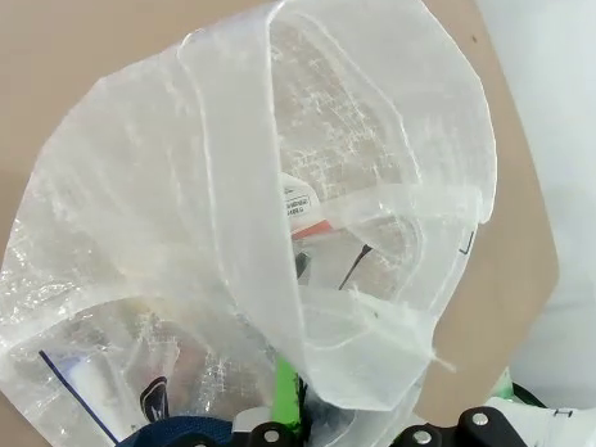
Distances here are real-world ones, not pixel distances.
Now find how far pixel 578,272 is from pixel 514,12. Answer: About 82.6 centimetres.
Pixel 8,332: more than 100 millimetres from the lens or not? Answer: Yes.
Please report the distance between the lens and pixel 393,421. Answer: About 10.5 centimetres.
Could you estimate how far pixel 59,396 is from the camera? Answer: About 24.8 centimetres.
